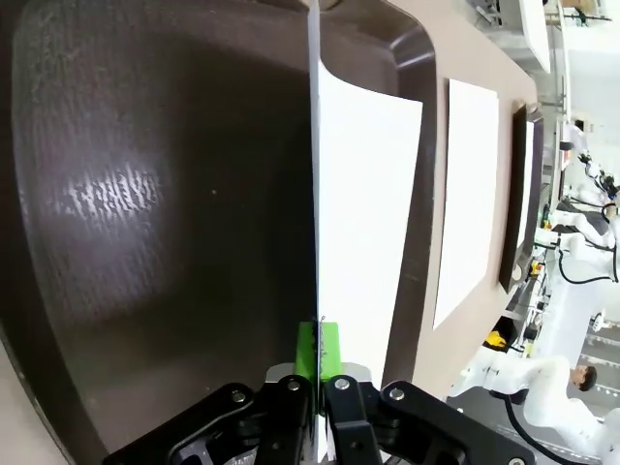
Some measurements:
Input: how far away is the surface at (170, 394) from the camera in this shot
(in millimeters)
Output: 161 mm
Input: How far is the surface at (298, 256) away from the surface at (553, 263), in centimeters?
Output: 254.2 cm
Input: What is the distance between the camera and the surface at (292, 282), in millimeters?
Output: 210 mm
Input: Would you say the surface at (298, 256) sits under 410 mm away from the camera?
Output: Yes
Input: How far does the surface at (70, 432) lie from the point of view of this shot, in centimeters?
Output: 11.4 cm
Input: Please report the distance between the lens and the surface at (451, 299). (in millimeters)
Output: 447 mm
